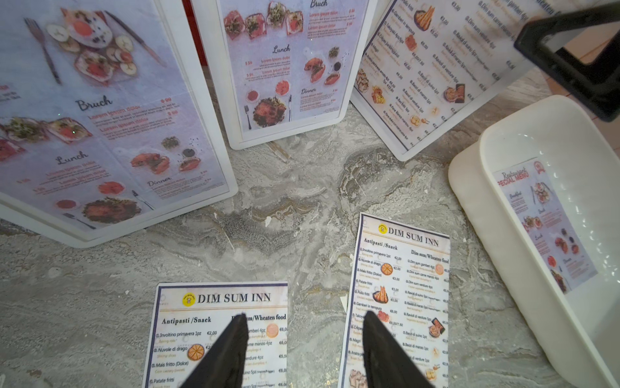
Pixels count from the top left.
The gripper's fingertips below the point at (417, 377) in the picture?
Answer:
No.
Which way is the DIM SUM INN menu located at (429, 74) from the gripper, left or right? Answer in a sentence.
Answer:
Aligning the TCP with the DIM SUM INN menu located at (429, 74) requires a shift to the right.
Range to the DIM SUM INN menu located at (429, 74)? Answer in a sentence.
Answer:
The DIM SUM INN menu located at (429, 74) appears at a camera distance of 247 mm.
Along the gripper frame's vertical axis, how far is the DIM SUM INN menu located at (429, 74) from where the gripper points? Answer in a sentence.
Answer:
Looking through the wrist camera, the vertical separation between the gripper's forward line and the DIM SUM INN menu located at (429, 74) is 94 mm up.
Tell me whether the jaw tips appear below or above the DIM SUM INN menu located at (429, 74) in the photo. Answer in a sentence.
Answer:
In the photo, the jaw tips are below the DIM SUM INN menu located at (429, 74).
